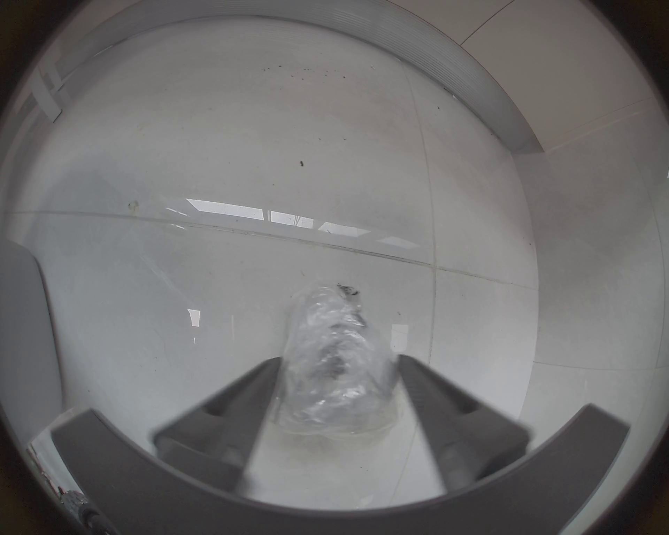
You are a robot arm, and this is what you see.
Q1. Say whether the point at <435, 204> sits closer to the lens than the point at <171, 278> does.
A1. nope

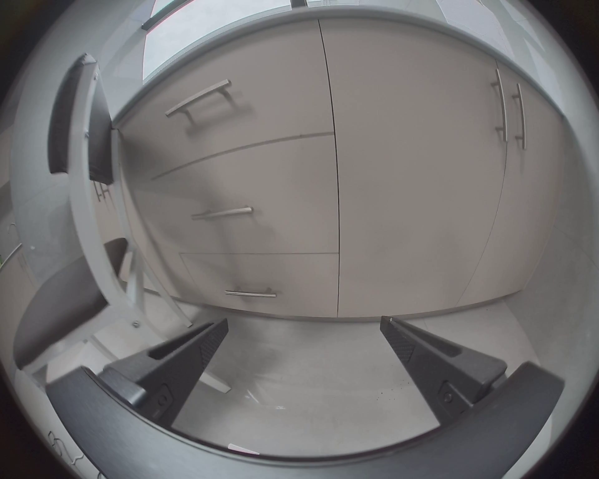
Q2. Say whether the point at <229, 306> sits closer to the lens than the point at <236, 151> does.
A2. nope

